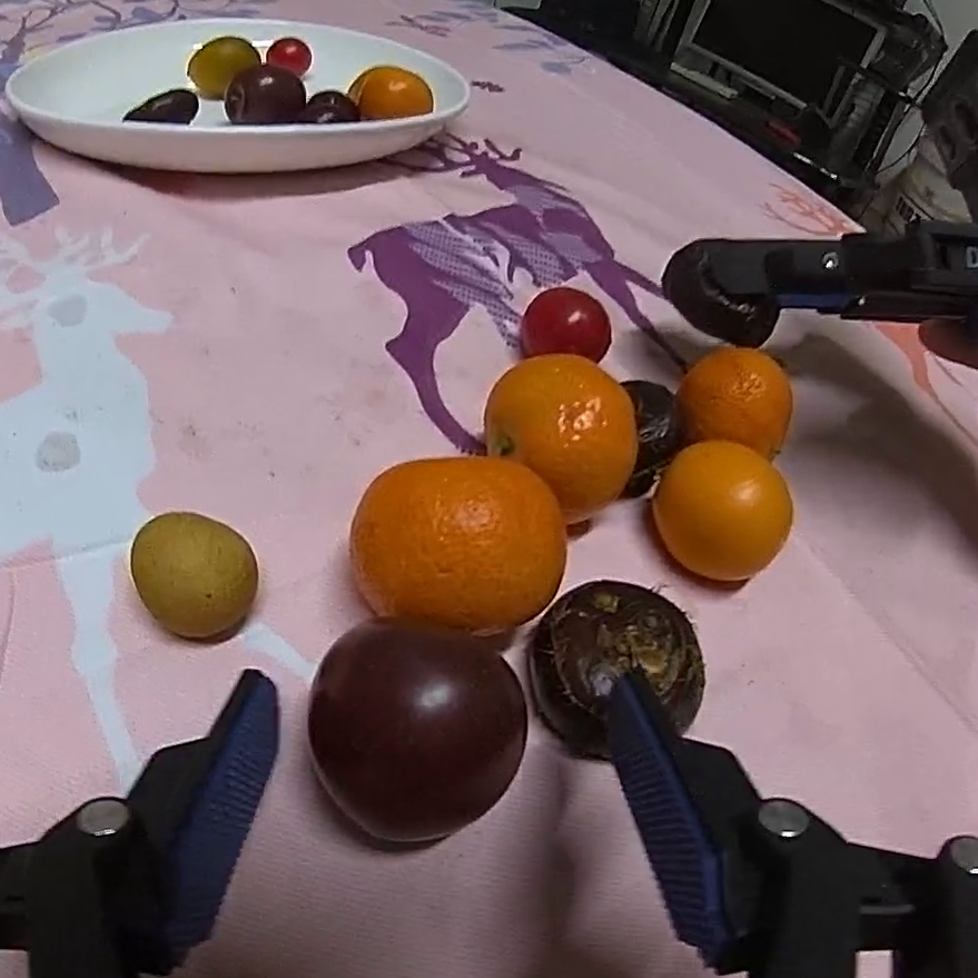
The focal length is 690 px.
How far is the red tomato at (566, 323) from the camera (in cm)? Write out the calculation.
True span ~ 3.0 cm
Endpoints: (521, 320), (611, 326)
Span in the image = sqrt((611 - 521)**2 + (326 - 320)**2) = 90 px
Distance from the camera = focal length * true span / span in the image = 690 * 3.0 / 90 = 23.0 cm
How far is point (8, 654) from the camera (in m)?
0.12
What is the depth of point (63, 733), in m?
0.12
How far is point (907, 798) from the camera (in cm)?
14.6
